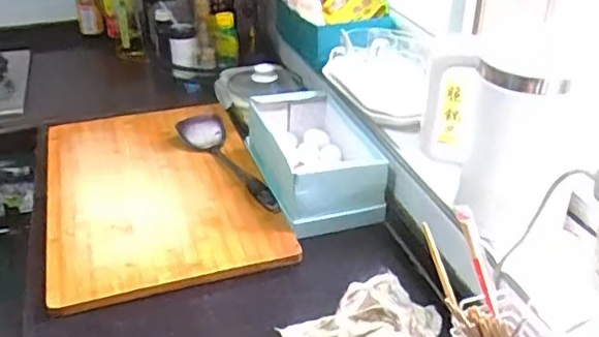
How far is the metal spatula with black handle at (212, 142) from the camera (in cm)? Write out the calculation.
Edge pixels: (176, 123), (280, 209)
True size: about 24.7 cm
Size in pixels = sqrt((280 - 176)^2 + (209 - 123)^2) = 135 px
Focal length: about 620 px
Distance from the camera = focal length * true size / size in pixels = 620 * 24.7 / 135 = 113.4 cm
